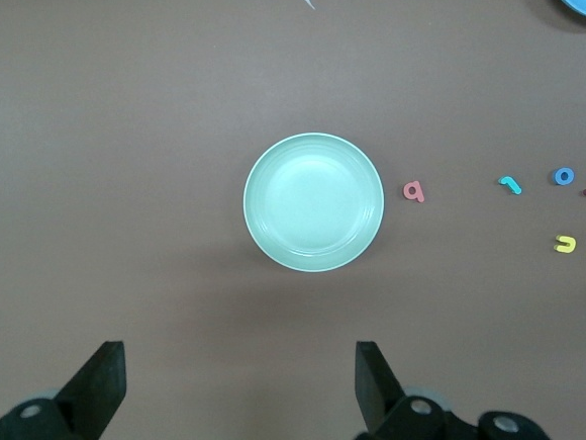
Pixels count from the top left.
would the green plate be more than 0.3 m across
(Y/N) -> N
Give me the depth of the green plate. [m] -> Its depth is about 0.567 m.
